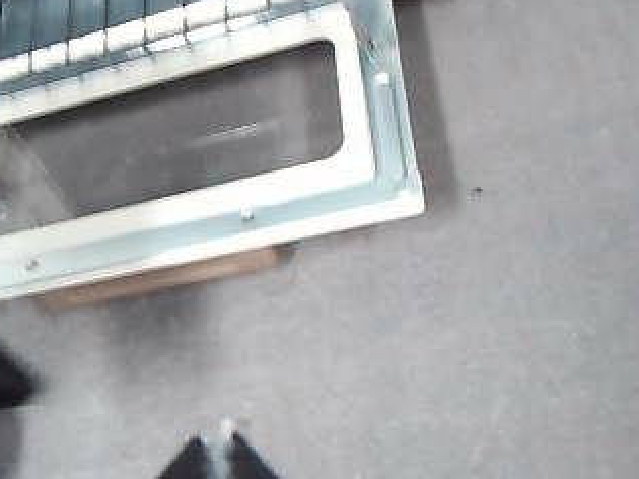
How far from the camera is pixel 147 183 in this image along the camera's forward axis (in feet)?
1.803

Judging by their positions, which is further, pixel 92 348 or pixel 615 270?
pixel 92 348

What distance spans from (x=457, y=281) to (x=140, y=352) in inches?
6.71

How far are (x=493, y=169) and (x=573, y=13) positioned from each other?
4.38 inches

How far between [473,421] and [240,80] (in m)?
0.267

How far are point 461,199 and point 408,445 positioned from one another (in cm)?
13.7

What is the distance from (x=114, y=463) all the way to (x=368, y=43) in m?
0.263

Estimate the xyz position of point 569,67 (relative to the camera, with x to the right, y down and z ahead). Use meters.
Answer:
(0.134, -0.093, 0.520)

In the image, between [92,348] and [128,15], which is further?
[128,15]

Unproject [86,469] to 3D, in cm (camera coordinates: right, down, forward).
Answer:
(-11.9, 11.8, 45.4)

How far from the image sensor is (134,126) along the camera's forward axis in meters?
0.577

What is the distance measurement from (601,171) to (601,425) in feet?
0.445

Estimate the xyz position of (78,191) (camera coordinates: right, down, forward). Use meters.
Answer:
(-0.150, -0.030, 0.558)

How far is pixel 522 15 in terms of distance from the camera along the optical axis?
549 millimetres

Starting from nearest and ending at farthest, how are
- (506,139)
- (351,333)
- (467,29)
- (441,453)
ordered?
(441,453) → (351,333) → (506,139) → (467,29)

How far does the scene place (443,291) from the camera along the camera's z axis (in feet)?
1.523

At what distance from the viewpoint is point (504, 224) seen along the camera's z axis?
0.478m

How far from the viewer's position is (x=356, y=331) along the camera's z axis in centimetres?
46.3

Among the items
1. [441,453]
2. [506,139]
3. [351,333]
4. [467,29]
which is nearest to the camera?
[441,453]

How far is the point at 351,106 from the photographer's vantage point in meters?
0.481

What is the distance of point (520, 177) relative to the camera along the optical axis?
1.609 ft

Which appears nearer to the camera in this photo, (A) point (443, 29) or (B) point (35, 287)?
(B) point (35, 287)

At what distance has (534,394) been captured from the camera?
0.426 metres
